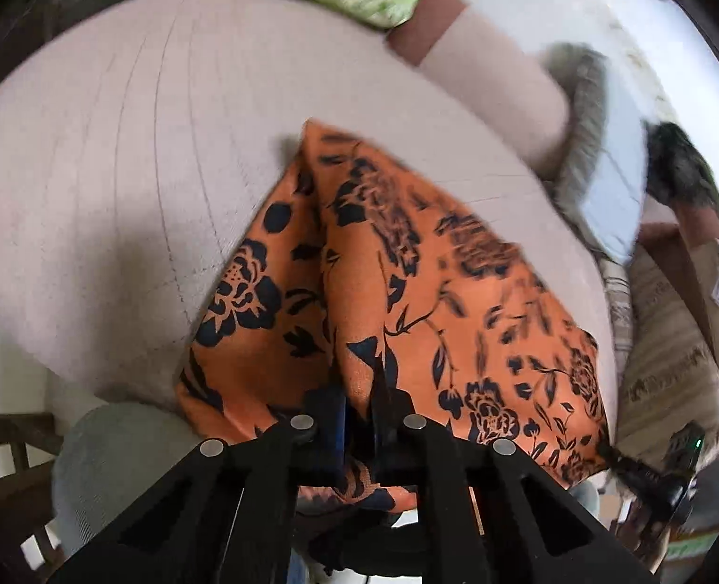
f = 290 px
depth reading for pixel (171, 335):
14.1 cm
pixel (301, 312) z distance from camera:
16.4 cm
farther one between pixel (434, 440) and pixel (160, 368):
Pixel (160, 368)
farthest of pixel (203, 380) and pixel (238, 121):
Pixel (238, 121)
camera-to-pixel (384, 131) distance:
31.1 cm
3D distance between pixel (238, 121) and pixel (171, 335):
19.3 cm
